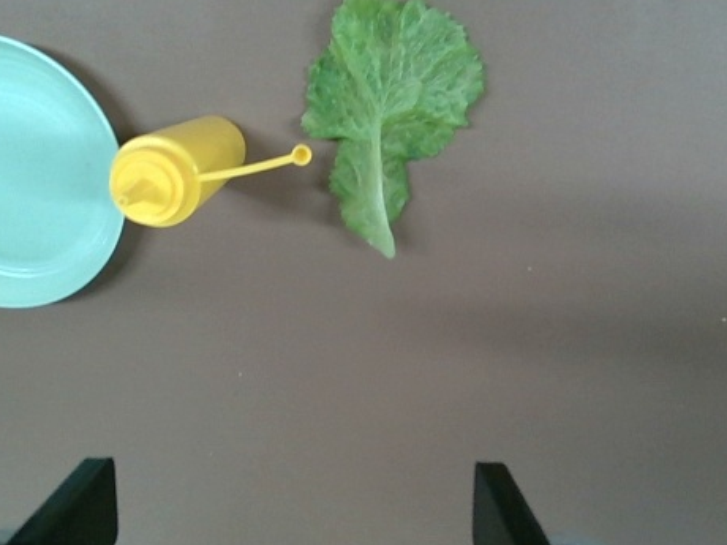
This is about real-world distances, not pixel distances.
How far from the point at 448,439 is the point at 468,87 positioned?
0.285 metres

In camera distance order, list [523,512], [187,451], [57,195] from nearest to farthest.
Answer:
[523,512], [57,195], [187,451]

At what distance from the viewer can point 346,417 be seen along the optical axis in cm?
51.2

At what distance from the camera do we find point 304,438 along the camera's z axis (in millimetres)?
519

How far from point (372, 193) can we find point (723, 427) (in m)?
0.350

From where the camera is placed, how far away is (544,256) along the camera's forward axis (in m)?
0.463

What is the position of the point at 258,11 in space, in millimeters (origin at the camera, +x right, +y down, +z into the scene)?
(-72, -178, 408)

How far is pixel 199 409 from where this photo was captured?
1.679 feet

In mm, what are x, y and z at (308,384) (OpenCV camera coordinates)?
(-45, 92, 502)

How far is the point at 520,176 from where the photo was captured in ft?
1.453

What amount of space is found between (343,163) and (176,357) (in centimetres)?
21.4

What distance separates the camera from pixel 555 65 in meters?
0.417

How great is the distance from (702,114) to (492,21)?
0.161 meters

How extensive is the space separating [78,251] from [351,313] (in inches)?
8.41

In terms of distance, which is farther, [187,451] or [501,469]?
[187,451]

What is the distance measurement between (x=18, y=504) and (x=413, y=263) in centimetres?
42.4

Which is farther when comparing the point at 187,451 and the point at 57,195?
the point at 187,451

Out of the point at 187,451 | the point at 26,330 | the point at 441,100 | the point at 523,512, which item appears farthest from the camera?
the point at 187,451

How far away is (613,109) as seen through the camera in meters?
0.427

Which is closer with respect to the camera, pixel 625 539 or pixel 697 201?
pixel 697 201

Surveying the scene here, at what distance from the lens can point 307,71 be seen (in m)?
0.421

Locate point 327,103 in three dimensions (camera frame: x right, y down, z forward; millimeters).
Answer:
(-25, -118, 422)

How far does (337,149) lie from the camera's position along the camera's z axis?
1.428 feet
